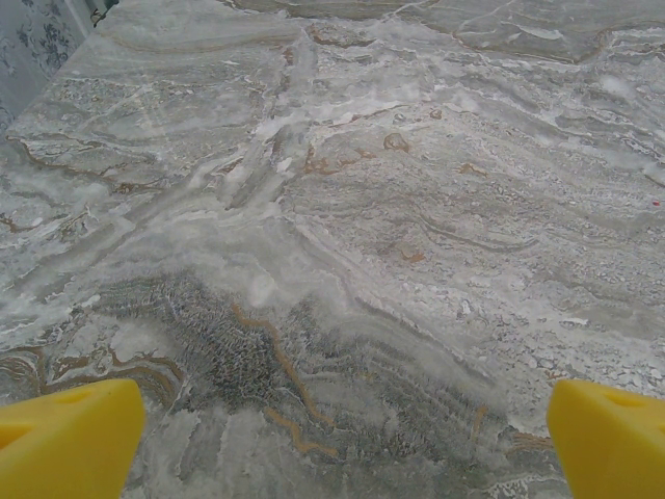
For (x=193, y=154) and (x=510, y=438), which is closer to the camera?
(x=510, y=438)

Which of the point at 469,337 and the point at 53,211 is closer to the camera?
the point at 469,337

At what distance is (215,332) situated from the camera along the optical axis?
16.1cm

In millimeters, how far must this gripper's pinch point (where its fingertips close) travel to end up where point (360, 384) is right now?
56

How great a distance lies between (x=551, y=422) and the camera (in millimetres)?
92

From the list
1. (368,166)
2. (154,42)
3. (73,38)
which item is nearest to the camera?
(368,166)

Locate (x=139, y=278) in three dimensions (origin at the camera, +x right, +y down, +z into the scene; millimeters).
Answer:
(-87, 12, 178)

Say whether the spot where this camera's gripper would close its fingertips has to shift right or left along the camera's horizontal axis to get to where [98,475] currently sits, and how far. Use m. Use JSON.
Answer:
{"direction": "left", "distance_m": 0.048}

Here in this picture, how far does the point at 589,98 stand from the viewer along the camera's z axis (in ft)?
0.772

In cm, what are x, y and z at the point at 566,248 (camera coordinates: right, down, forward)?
(9.9, -0.1, 17.5)

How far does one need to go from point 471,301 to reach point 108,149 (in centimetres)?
21.2

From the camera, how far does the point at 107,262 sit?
184 mm

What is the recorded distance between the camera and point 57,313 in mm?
170

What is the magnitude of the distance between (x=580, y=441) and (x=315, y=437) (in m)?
0.083

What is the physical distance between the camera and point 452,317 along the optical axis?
0.160 metres

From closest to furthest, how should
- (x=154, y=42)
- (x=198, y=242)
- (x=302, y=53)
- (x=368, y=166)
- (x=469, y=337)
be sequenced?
(x=469, y=337) → (x=198, y=242) → (x=368, y=166) → (x=302, y=53) → (x=154, y=42)

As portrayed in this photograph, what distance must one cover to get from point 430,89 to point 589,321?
16.0 cm

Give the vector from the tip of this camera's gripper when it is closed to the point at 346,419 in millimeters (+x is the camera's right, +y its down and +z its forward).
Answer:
(2, 23, 47)

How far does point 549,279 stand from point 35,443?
171 mm

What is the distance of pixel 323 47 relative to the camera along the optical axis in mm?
284

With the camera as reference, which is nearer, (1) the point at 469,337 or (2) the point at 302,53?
(1) the point at 469,337

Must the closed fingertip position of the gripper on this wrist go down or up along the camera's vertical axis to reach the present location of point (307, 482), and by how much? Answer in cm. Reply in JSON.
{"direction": "down", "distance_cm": 3.9}

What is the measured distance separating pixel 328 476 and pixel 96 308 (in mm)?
117

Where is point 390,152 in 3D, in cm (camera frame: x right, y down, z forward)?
(2.8, -5.2, 21.7)

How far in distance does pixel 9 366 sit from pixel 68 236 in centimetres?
6.4

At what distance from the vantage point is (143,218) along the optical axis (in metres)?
0.198

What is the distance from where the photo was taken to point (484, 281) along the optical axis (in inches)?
6.63
